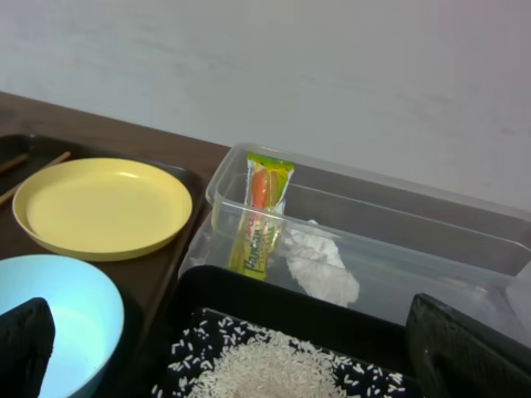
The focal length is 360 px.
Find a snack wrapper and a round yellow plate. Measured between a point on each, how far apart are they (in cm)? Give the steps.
Snack wrapper: pixel (271, 170), depth ≈ 35.5 cm
Round yellow plate: pixel (104, 208), depth ≈ 40.4 cm
Difference in the image plane ≈ 18.5 cm
Depth difference = 40.4 - 35.5 = 4.9 cm
Total distance = sqrt(difference in the image plane^2 + depth difference^2) = sqrt(18.5^2 + 4.9^2) = 19.1 cm
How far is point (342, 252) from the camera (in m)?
0.316
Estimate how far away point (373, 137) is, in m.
0.559
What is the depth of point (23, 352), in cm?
8.3
